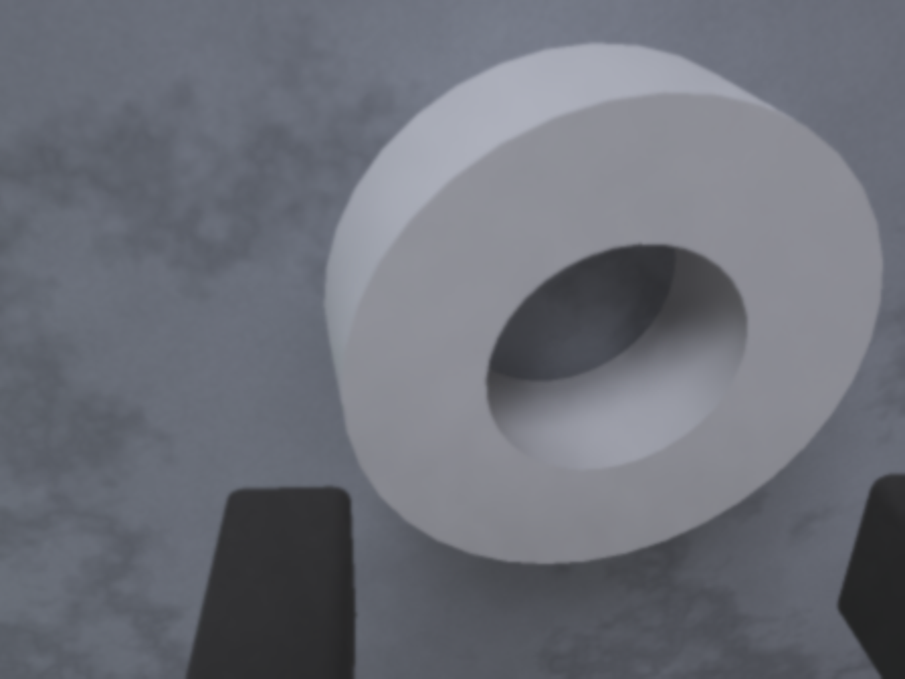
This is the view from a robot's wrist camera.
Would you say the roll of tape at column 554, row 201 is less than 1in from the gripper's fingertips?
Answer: no
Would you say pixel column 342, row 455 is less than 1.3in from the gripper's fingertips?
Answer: no
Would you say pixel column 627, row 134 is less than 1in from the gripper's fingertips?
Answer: no
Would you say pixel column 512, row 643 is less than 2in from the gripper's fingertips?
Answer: no
